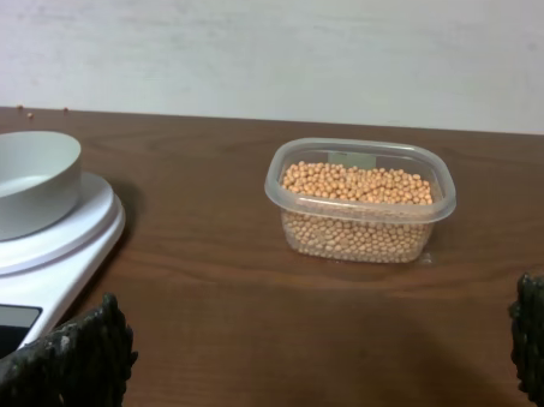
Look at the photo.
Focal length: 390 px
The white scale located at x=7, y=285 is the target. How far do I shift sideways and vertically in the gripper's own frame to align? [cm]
left: 22.2, then down: 11.0

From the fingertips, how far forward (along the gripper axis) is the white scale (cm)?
15.4

